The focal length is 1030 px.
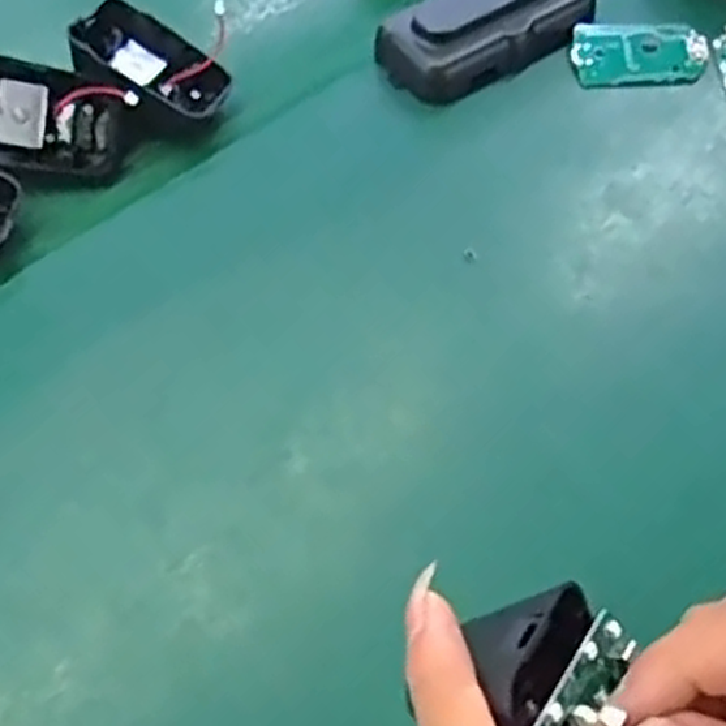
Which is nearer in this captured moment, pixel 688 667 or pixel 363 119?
pixel 688 667

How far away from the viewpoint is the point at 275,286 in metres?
0.439

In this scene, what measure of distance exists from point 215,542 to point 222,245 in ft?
0.463

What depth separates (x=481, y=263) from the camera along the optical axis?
439mm

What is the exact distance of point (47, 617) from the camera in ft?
1.190

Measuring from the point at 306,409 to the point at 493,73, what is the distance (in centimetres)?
19.4

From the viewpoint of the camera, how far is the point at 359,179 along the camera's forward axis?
467mm

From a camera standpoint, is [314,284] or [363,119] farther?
[363,119]

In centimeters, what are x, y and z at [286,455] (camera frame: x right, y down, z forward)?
(-2.9, 3.5, 39.4)

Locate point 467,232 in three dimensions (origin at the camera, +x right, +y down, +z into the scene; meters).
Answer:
(0.046, -0.057, 0.449)

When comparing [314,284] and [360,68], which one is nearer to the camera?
[314,284]

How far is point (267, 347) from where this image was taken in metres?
0.420

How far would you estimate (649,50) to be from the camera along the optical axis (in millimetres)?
494

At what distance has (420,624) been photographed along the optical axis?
0.239 m

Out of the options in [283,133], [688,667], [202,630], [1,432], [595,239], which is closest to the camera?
[688,667]

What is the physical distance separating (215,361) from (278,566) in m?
0.089

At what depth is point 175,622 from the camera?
36.4 centimetres

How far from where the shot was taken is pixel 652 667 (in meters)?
0.225

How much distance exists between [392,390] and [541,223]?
110 millimetres

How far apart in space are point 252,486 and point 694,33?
310mm

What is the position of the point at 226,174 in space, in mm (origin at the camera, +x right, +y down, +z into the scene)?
(-64, -88, 485)

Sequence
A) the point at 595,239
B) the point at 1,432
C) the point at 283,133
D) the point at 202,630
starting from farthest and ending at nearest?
the point at 283,133 → the point at 595,239 → the point at 1,432 → the point at 202,630

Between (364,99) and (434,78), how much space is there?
3.7 cm
